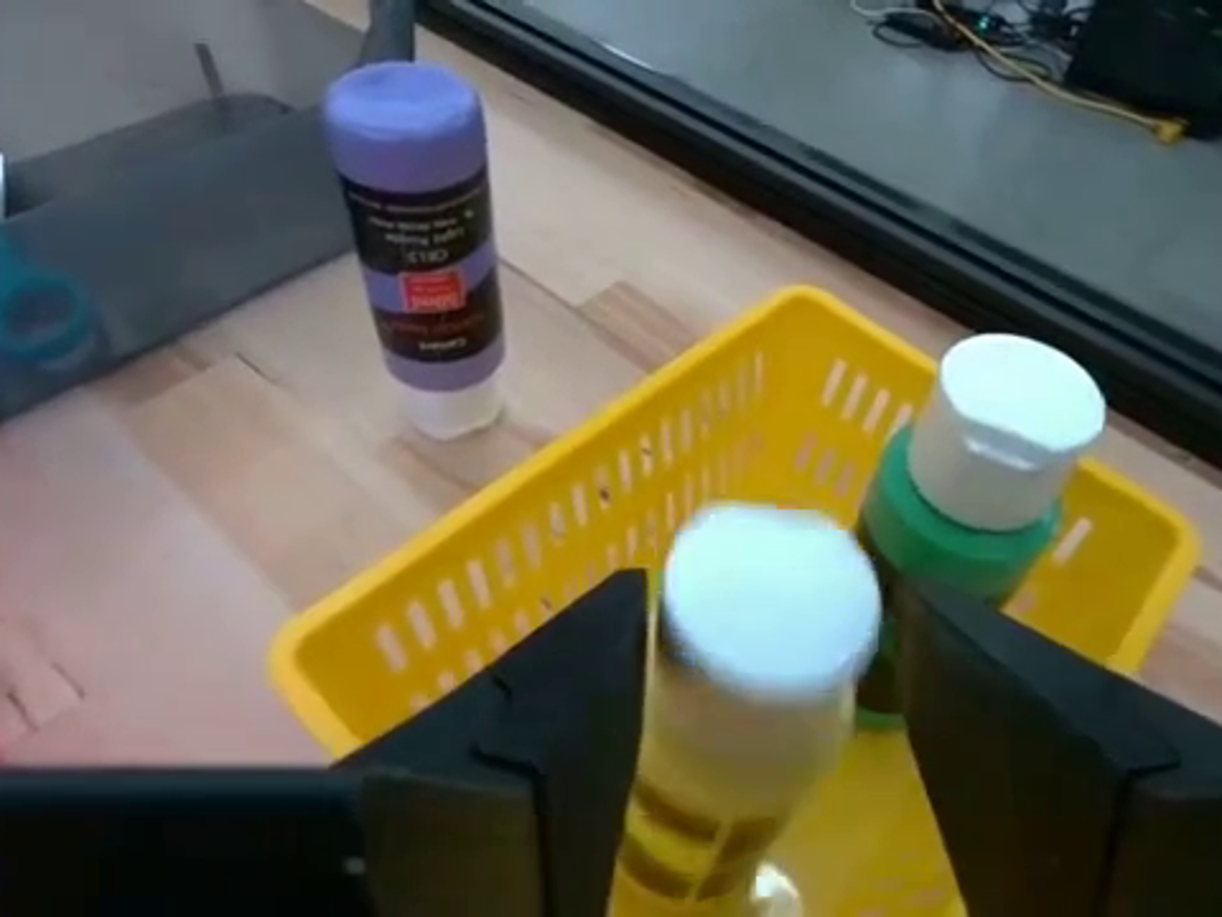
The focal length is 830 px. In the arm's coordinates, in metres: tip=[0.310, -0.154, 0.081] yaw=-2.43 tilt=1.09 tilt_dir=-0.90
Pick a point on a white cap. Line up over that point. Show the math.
White cap: at (767, 599)
Where the gripper would land: (775, 603)
Gap right in the image ~ -0.003 m
Gap up in the image ~ -0.003 m
Image right, in the arm's axes = (cos(yaw), sin(yaw)) = (cos(-2.43), sin(-2.43)) = (-0.757, -0.653)
Image up, in the arm's axes = (-sin(yaw), cos(yaw)) = (0.653, -0.757)
Move = gap right * image right + gap up * image up = -0.003 * (-0.757, -0.653) + (-0.003) * (0.653, -0.757) = (0.000, 0.004) m
New position = tip + move = (0.310, -0.154) + (0.000, 0.004) = (0.310, -0.150) m
Length of the move = sqrt(0.000**2 + 0.004**2) = 0.004 m
Lined up already (within 0.02 m)? 0.004 < 0.02, so yes
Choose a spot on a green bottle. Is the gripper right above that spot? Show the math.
Green bottle: at (978, 485)
Where the gripper would land: (775, 603)
Gap right in the image ~ 0.036 m
Gap up in the image ~ 0.028 m
Image right, in the arm's axes = (cos(yaw), sin(yaw)) = (cos(-2.43), sin(-2.43)) = (-0.757, -0.653)
Image up, in the arm's axes = (-sin(yaw), cos(yaw)) = (0.653, -0.757)
Move = gap right * image right + gap up * image up = 0.036 * (-0.757, -0.653) + 0.028 * (0.653, -0.757) = (-0.009, -0.045) m
New position = tip + move = (0.310, -0.154) + (-0.009, -0.045) = (0.301, -0.199) m
Length of the move = sqrt((-0.009)**2 + (-0.045)**2) = 0.046 m
Lined up (within 0.02 m)? 0.046 >= 0.02, so no
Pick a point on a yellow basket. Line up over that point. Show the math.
Yellow basket: at (518, 551)
Where the gripper would land: (775, 603)
Gap right in the image ~ -0.044 m
Gap up in the image ~ 0.042 m
Image right, in the arm's axes = (cos(yaw), sin(yaw)) = (cos(-2.43), sin(-2.43)) = (-0.757, -0.653)
Image up, in the arm's axes = (-sin(yaw), cos(yaw)) = (0.653, -0.757)
Move = gap right * image right + gap up * image up = -0.044 * (-0.757, -0.653) + 0.042 * (0.653, -0.757) = (0.061, -0.003) m
New position = tip + move = (0.310, -0.154) + (0.061, -0.003) = (0.371, -0.157) m
Length of the move = sqrt(0.061**2 + (-0.003)**2) = 0.061 m
Lined up already (within 0.02 m)? 0.061 >= 0.02, so no
